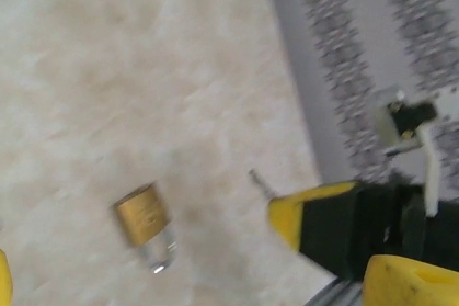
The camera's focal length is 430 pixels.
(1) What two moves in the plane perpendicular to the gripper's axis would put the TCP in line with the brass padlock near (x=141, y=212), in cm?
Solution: left: 4 centimetres, down: 16 centimetres
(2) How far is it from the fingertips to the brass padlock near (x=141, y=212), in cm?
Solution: 28 centimetres
